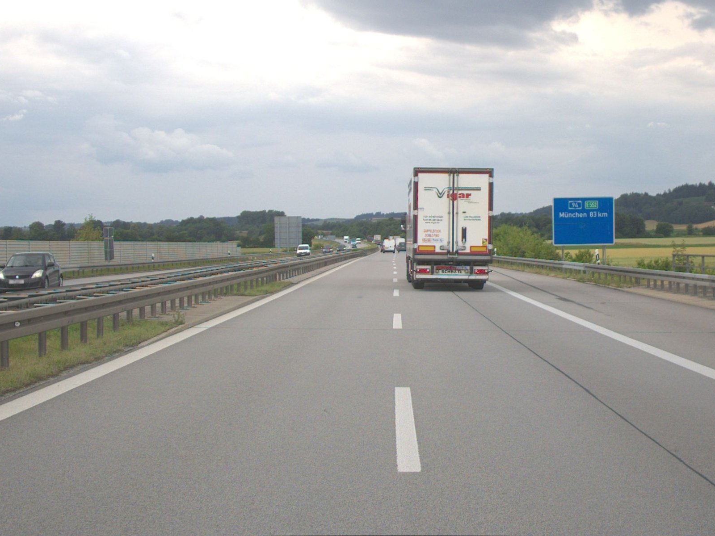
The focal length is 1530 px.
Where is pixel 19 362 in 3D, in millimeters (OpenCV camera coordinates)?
(-3940, 1101, 17917)

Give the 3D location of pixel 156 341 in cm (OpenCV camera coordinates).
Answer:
(-307, 111, 2346)

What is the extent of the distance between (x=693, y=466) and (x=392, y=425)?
10.0ft

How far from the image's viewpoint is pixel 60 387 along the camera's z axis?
635 inches

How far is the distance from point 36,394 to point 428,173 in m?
33.6

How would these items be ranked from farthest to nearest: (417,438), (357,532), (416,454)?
1. (417,438)
2. (416,454)
3. (357,532)

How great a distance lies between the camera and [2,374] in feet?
56.6

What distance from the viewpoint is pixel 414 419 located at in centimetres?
1345

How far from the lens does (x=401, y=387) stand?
16.6 meters

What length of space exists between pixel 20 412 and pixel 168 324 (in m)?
12.4

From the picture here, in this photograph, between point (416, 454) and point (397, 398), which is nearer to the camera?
point (416, 454)

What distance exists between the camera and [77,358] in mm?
19503

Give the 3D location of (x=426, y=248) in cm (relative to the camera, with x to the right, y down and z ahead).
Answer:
(219, -62, 4847)

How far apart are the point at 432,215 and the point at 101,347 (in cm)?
2728

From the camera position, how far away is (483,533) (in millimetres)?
8195

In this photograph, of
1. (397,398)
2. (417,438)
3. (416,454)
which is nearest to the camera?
(416,454)

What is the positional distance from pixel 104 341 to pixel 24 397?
25.7 feet

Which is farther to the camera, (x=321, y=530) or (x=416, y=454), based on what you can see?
(x=416, y=454)

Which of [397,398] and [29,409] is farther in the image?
[397,398]

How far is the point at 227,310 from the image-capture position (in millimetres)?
33455

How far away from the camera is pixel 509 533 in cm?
826

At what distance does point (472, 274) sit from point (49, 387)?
109 feet

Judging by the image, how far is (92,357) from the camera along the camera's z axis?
19.5m
